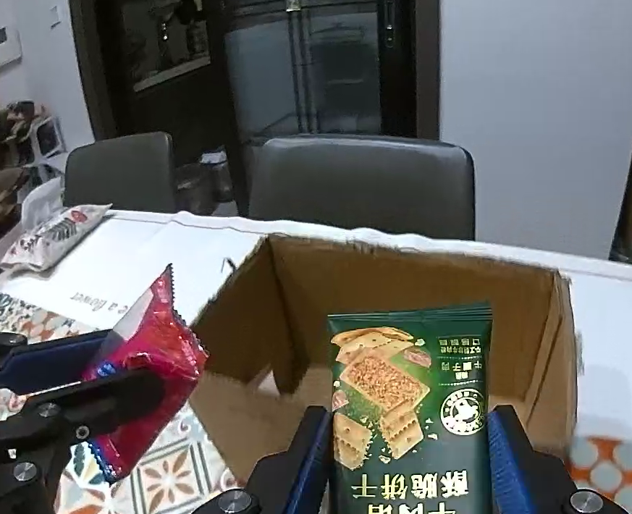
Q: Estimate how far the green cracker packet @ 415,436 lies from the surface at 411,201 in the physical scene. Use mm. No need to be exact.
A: 578 mm
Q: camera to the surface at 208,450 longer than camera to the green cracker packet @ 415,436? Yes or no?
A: yes
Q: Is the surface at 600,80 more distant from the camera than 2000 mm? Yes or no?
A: no
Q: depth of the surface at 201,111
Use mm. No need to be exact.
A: 2518 mm
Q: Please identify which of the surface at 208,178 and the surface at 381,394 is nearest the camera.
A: the surface at 381,394
